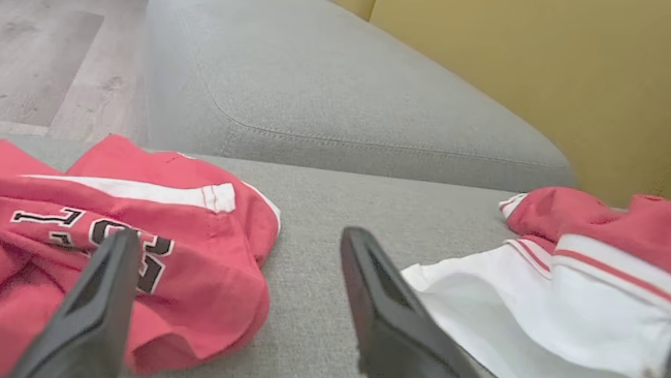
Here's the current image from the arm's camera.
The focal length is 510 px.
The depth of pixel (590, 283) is 0.253 metres.
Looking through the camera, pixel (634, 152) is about 0.774 metres away.
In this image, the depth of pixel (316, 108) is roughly 0.625 metres.
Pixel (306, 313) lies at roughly 0.239 metres from the camera.
